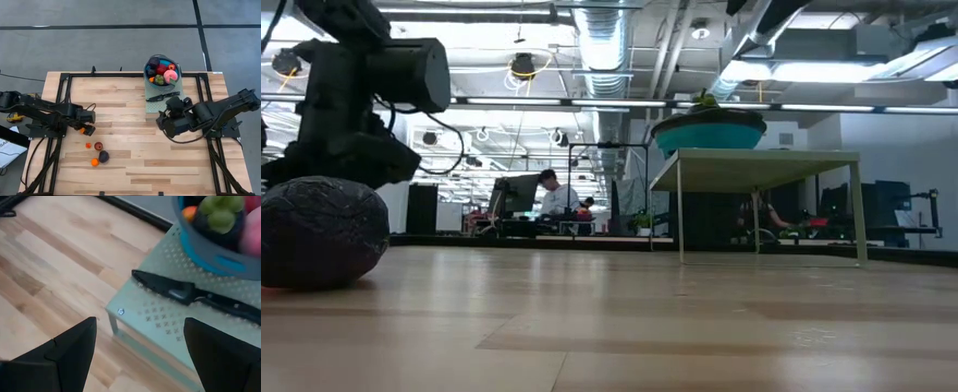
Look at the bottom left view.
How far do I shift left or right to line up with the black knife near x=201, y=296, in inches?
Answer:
3.9 inches to the right
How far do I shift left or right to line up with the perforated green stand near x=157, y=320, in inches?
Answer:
1.4 inches to the right
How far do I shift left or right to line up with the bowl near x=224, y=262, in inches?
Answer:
3.9 inches to the right
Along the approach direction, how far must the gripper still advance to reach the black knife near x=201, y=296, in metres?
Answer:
0.142 metres
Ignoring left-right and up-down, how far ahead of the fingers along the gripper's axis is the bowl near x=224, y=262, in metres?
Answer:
0.103 metres
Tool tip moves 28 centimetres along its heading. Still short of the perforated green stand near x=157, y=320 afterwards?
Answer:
no
